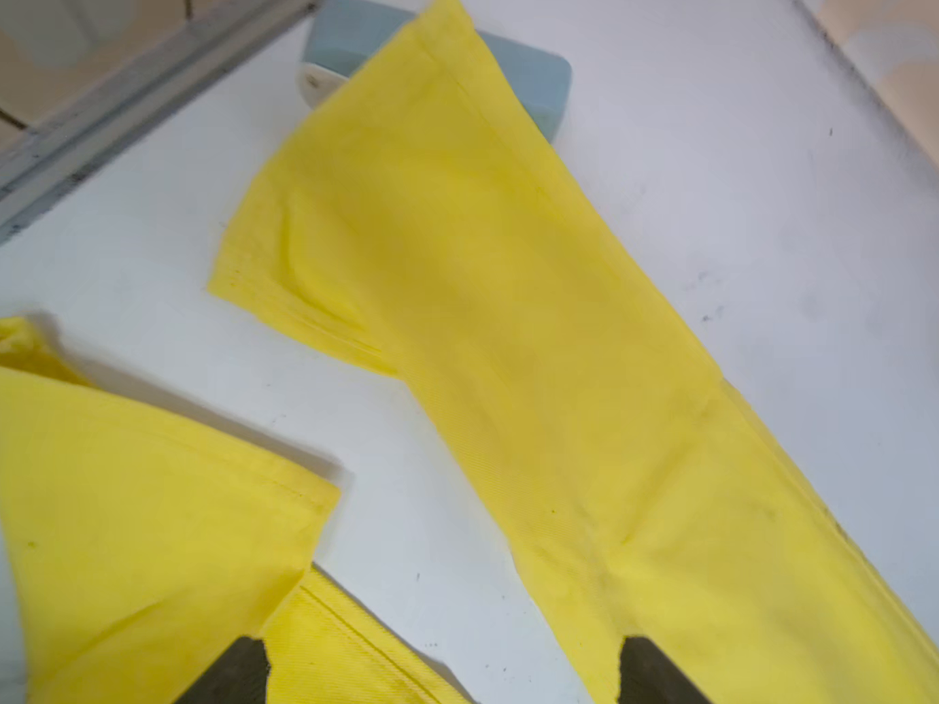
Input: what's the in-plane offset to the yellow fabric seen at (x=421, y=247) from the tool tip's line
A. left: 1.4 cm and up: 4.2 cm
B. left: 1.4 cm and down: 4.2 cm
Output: A
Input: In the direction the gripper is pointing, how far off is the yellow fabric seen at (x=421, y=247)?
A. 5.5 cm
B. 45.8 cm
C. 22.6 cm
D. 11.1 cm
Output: C
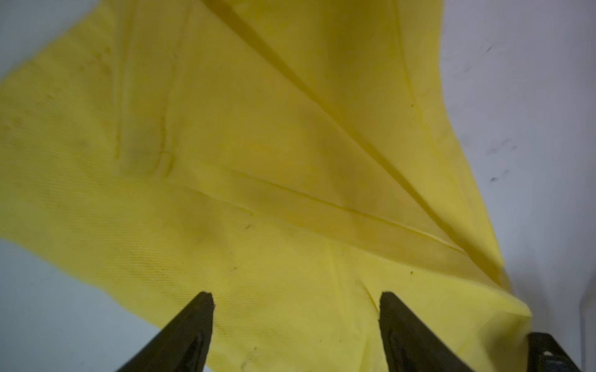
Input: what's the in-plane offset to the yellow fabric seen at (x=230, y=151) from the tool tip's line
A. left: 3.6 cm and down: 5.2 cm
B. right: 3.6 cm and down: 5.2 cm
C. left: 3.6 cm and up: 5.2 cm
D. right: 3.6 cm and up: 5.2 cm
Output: C
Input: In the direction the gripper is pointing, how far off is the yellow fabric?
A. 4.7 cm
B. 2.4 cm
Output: A
